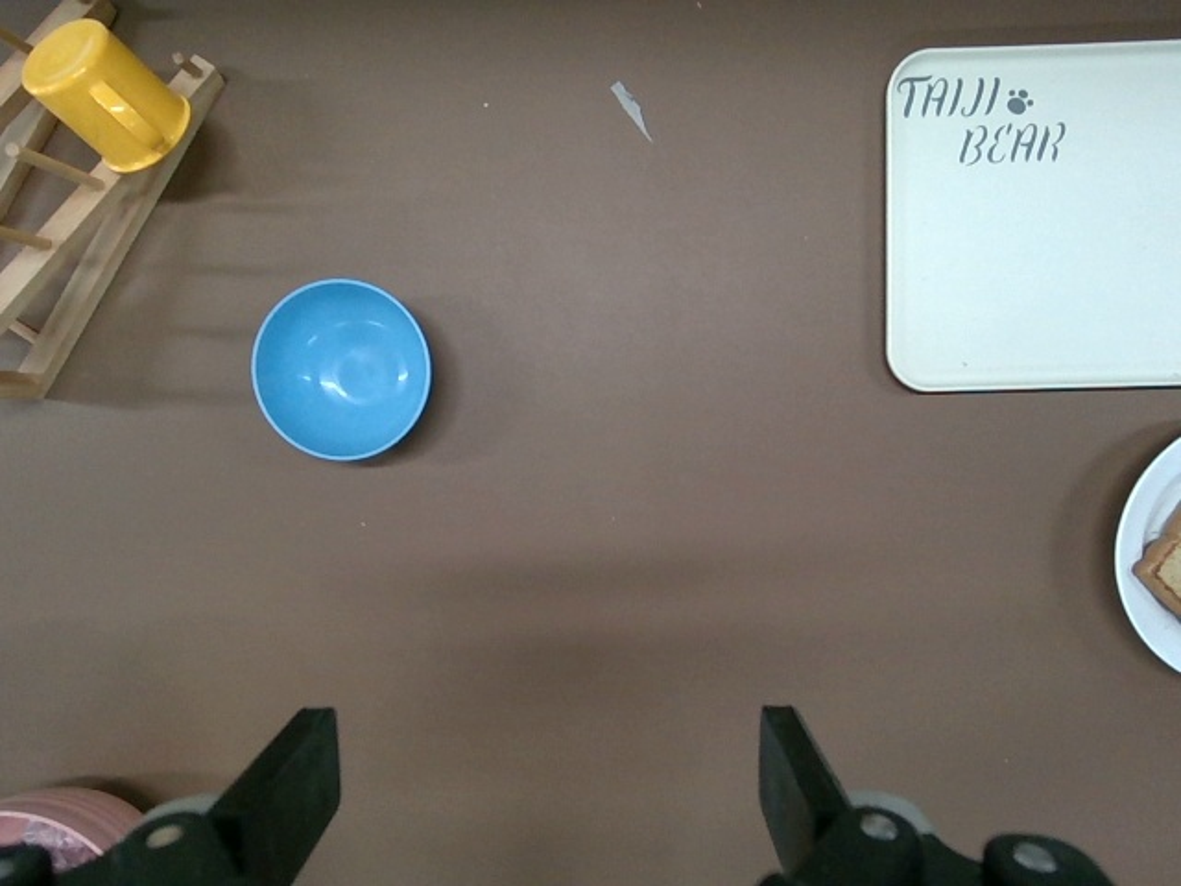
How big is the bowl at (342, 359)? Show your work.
Physical span ≈ 13.6 cm
Opposite edges: (341, 279), (341, 460)
Span in the image = 460 - 279 = 181 px
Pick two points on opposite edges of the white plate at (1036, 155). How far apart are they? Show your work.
Physical span ≈ 26.4 cm
Opposite edges: (1033, 47), (1033, 386)
Span in the image = 386 - 47 = 339 px
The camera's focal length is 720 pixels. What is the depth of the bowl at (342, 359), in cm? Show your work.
Distance from the camera = focal length × physical span / span in the image = 720 × 13.6 / 181 = 54.1 cm
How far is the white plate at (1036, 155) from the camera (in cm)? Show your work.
Distance from the camera = focal length × physical span / span in the image = 720 × 26.4 / 339 = 56.1 cm
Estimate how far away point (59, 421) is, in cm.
58.5
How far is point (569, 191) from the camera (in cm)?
56.6
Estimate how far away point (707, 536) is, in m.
0.582
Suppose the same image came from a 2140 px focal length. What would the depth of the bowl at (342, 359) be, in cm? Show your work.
Distance from the camera = focal length × physical span / span in the image = 2140 × 13.6 / 181 = 160.8 cm
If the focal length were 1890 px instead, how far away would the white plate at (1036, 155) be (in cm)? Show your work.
Distance from the camera = focal length × physical span / span in the image = 1890 × 26.4 / 339 = 147.2 cm
